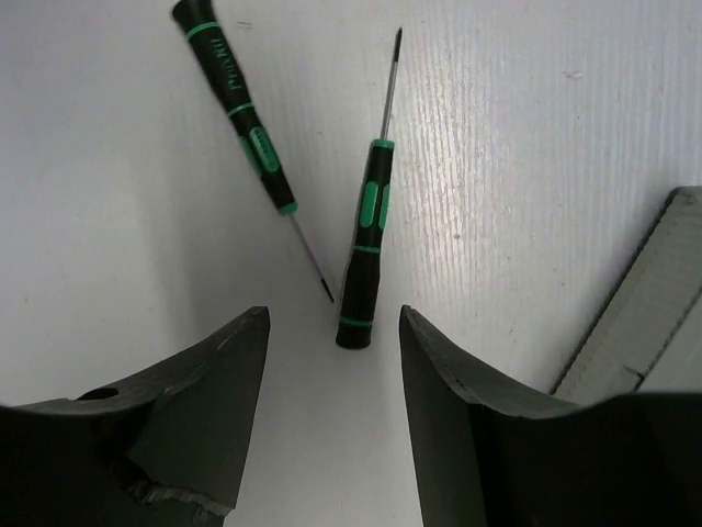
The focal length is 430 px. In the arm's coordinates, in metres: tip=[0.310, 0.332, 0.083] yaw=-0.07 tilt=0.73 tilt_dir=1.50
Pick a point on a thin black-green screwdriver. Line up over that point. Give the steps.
Thin black-green screwdriver: pixel (362, 282)
Spot straight below the gripper: (338, 282)
Gap right in the image ≈ 0.012 m
Gap up in the image ≈ 0.003 m
Image right, in the arm's axes = (cos(yaw), sin(yaw)) = (cos(-0.07), sin(-0.07)) = (0.998, -0.070)
Image up, in the arm's axes = (-sin(yaw), cos(yaw)) = (0.070, 0.998)
Move = gap right · image right + gap up · image up = 0.012 · (0.998, -0.070) + 0.003 · (0.070, 0.998) = (0.012, 0.002) m
New position = tip + move = (0.310, 0.332) + (0.012, 0.002) = (0.322, 0.334) m
Distance to move = √(0.012² + 0.002²) = 0.012 m
Lined up before the move (within 0.02 m)? 0.012 < 0.02, so yes
